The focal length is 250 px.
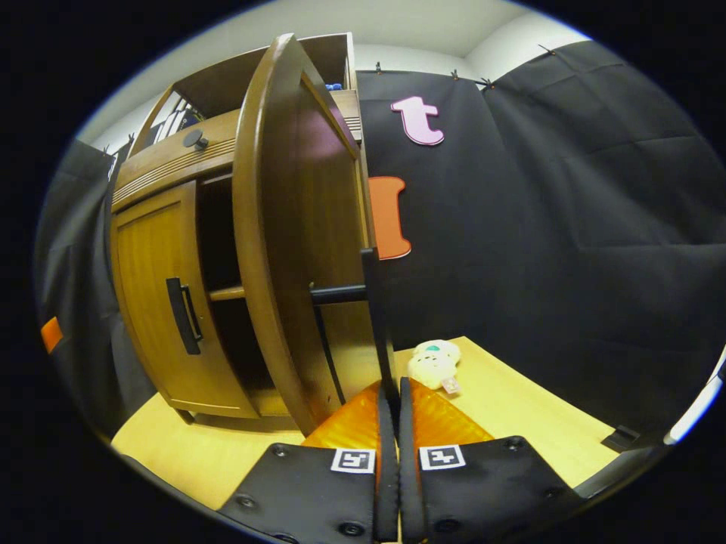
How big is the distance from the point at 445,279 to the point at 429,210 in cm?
32.7

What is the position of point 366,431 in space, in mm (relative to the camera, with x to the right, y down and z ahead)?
(-1, 76, 81)

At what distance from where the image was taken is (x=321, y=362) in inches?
5.92

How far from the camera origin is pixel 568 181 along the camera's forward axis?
2.261 ft

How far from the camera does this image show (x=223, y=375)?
36.8 cm

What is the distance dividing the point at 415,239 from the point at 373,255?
84.8 centimetres

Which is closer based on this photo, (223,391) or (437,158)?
(223,391)

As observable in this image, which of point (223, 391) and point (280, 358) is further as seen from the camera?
point (223, 391)

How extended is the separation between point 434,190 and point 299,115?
0.881 metres

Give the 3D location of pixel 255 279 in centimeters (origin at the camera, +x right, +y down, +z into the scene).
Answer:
(-5.1, 0.4, 10.5)

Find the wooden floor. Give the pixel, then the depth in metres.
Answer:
(529, 408), 0.368 metres

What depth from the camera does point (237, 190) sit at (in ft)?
0.323

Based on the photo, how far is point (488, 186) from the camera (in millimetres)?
942

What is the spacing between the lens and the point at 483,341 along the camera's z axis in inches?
38.59

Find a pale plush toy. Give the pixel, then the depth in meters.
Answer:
[435,363], 0.588 meters

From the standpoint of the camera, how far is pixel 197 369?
36.1cm

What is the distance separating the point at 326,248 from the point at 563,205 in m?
1.082

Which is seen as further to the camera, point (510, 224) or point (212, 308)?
point (510, 224)

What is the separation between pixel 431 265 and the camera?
3.051 ft
